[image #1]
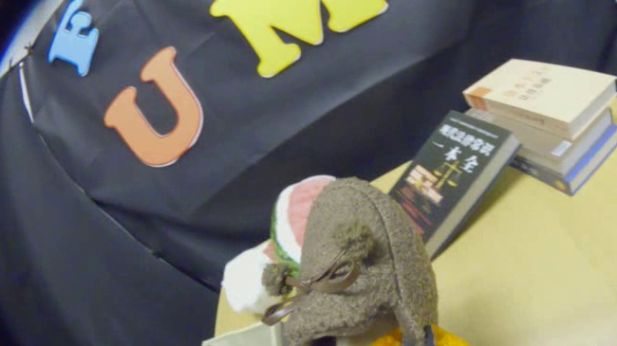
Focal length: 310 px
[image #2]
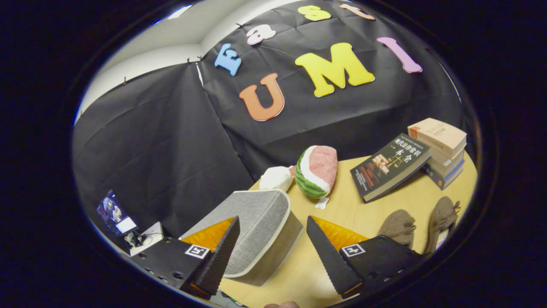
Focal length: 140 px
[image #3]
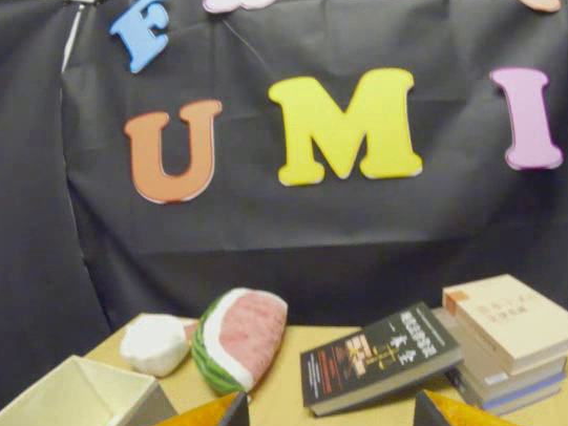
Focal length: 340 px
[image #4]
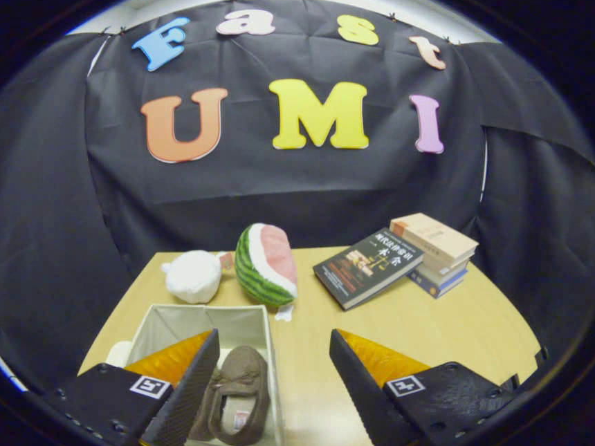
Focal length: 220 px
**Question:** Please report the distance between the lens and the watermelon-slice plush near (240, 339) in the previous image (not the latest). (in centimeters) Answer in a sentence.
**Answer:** From the lens, the watermelon-slice plush near (240, 339) in the previous image (not the latest) is about 54.3 centimeters away.

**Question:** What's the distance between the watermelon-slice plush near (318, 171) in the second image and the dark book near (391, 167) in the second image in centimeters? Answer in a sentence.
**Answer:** Measured in 3D, the distance from the watermelon-slice plush near (318, 171) in the second image to the dark book near (391, 167) in the second image is 24.3 centimeters.

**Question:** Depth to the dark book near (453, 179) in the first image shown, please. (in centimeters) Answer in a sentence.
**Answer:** Relative to the camera, the dark book near (453, 179) in the first image shown sits at a depth of 44.1 centimeters.

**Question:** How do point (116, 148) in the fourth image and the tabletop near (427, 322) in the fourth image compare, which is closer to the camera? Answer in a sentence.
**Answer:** Comparing point (116, 148) in the fourth image with the tabletop near (427, 322) in the fourth image, the nearer to the camera is the tabletop near (427, 322) in the fourth image.

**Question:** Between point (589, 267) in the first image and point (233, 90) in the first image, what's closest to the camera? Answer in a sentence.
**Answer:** Out of point (589, 267) in the first image and point (233, 90) in the first image, closest to the camera is point (589, 267) in the first image.

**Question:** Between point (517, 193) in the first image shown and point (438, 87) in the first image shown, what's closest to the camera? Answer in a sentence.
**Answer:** Measured from the camera, the closer of point (517, 193) in the first image shown and point (438, 87) in the first image shown is point (517, 193) in the first image shown.

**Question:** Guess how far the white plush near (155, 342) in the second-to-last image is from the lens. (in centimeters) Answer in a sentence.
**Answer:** The range from the camera to the white plush near (155, 342) in the second-to-last image is 58.8 centimeters.

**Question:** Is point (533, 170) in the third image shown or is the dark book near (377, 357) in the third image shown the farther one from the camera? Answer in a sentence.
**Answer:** From the camera's viewpoint, the farther of point (533, 170) in the third image shown and the dark book near (377, 357) in the third image shown is point (533, 170) in the third image shown.

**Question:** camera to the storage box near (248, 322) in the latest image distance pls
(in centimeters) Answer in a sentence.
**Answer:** The storage box near (248, 322) in the latest image appears at a camera distance of 30.7 centimeters.

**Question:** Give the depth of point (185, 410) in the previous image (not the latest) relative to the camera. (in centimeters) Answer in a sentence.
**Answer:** The distance from the camera to point (185, 410) in the previous image (not the latest) comes out to 47.7 centimeters.

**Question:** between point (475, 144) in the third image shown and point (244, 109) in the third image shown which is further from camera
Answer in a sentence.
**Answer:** Between point (475, 144) in the third image shown and point (244, 109) in the third image shown, the greater distance from the camera belongs to point (244, 109) in the third image shown.

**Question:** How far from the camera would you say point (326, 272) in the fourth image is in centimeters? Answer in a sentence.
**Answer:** The camera sees point (326, 272) in the fourth image at a depth of 56.7 centimeters.

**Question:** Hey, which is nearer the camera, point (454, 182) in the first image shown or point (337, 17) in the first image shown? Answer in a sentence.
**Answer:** Weighing point (454, 182) in the first image shown against point (337, 17) in the first image shown for camera distance, the nearer is point (454, 182) in the first image shown.

